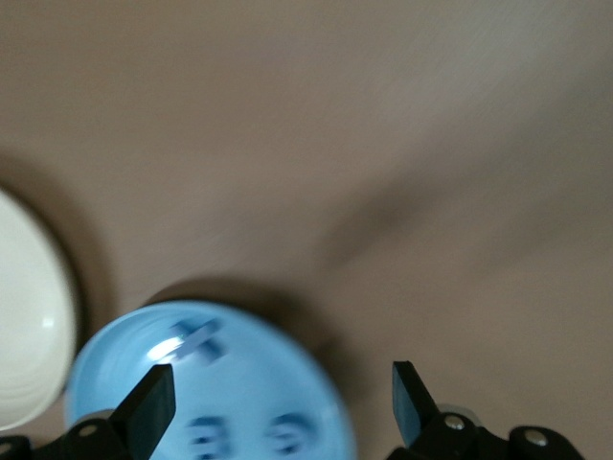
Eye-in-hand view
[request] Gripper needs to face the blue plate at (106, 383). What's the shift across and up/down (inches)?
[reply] Left 5.2 in, then down 2.3 in
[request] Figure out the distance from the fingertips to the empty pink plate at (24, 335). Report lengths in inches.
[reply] Roughly 9.6 in
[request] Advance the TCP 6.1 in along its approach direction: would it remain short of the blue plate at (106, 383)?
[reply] No
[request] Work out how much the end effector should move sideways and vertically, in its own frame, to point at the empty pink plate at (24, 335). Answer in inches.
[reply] Left 8.2 in, then down 1.4 in
